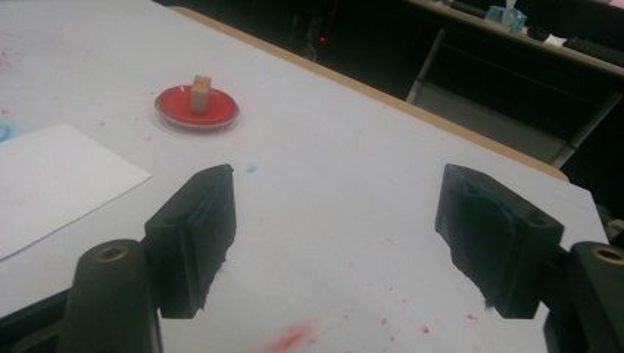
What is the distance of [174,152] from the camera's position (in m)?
0.275

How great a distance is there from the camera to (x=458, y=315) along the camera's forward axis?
0.702ft

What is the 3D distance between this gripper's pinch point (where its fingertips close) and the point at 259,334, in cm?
10.6

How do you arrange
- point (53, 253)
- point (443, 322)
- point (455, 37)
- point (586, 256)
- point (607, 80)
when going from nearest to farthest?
point (586, 256) < point (53, 253) < point (443, 322) < point (607, 80) < point (455, 37)

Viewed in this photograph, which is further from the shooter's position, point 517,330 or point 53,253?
point 517,330

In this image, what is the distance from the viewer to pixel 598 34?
1.328 m

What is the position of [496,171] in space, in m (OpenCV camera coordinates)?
(0.231, -0.008, 0.394)

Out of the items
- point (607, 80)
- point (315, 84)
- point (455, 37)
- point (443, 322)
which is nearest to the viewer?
point (443, 322)

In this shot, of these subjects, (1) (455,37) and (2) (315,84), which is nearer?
(2) (315,84)

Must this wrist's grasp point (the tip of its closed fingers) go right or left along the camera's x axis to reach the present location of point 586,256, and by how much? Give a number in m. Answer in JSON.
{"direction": "right", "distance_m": 0.044}

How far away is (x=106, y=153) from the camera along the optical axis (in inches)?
10.01

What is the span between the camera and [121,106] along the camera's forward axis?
0.309m

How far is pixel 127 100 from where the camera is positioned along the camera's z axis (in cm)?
31.9

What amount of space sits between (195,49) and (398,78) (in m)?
1.434

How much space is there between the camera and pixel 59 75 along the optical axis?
0.325m

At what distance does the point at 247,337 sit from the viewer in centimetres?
17.1

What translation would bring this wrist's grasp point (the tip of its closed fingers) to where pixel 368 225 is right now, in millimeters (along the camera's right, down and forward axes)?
(38, 31, 149)

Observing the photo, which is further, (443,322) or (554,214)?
(554,214)

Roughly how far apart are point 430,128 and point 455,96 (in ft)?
4.298

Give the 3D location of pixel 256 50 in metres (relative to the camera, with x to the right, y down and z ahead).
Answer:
(-0.088, -0.207, 0.521)

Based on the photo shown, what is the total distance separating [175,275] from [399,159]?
320 mm

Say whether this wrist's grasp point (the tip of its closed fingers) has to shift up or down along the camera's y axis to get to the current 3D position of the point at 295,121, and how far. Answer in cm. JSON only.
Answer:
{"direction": "up", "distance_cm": 7.3}

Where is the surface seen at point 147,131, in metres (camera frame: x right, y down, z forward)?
(-0.147, -0.041, 0.288)

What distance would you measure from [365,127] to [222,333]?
295mm

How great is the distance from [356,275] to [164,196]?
150mm

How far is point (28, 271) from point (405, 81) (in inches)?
68.37

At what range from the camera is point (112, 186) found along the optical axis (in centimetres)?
23.0
